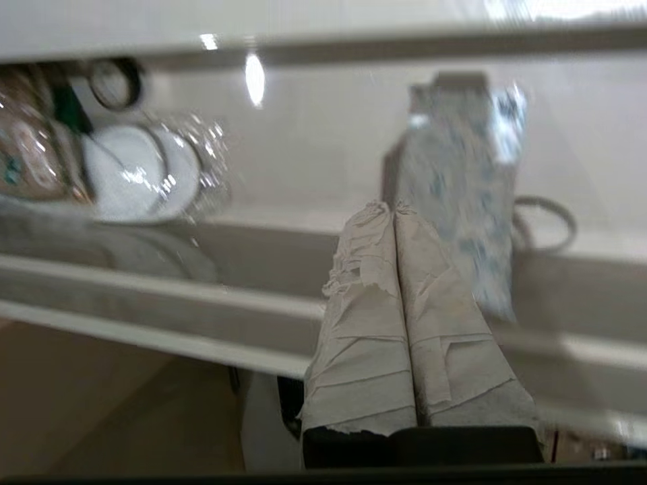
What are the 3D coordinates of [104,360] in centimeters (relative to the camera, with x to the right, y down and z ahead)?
(-50.1, 27.1, 102.8)

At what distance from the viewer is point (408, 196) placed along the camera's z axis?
14.48 inches

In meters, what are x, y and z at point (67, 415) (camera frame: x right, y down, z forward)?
(-0.506, 0.345, 0.889)

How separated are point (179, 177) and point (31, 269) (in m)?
0.188

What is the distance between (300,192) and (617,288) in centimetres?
33.1

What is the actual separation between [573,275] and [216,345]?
1.062 ft

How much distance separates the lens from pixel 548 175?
0.394 metres

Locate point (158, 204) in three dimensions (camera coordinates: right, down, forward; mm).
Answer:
(-203, -47, 551)

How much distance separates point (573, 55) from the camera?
0.353 m

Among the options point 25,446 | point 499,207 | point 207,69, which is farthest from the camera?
point 25,446

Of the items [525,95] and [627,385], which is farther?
[525,95]

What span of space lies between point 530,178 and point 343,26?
26.9 cm

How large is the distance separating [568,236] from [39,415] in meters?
0.986

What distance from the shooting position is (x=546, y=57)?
36.1cm

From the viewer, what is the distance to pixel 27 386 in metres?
0.930

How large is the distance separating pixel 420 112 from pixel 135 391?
0.903 metres

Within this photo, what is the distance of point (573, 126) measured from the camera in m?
0.371

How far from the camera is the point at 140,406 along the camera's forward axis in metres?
0.989

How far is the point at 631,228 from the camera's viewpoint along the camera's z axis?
1.244 ft

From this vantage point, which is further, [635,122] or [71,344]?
[71,344]

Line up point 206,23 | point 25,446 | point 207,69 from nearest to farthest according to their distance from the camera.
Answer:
point 206,23
point 207,69
point 25,446

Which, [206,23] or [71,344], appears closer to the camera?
[206,23]

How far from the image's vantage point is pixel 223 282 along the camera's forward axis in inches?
16.77
